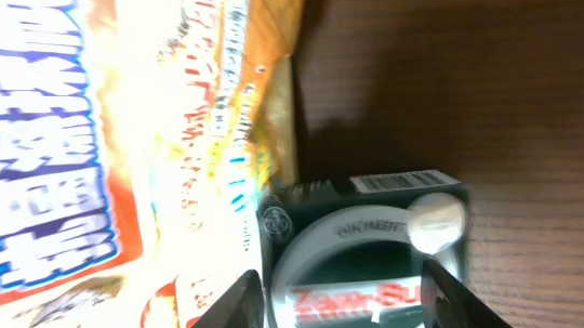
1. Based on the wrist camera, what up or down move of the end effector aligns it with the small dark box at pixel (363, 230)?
In the gripper frame, the vertical correction needed to align with the small dark box at pixel (363, 230) is 15 millimeters up.
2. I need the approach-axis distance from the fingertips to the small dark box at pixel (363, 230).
Depth-wise, along the approach, the small dark box at pixel (363, 230) lies in front of the fingers by 9 millimeters.
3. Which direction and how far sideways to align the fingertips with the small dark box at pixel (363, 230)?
The left/right displacement of the small dark box at pixel (363, 230) relative to the tool tip is 9 millimeters to the right.
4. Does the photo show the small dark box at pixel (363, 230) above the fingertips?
Yes.
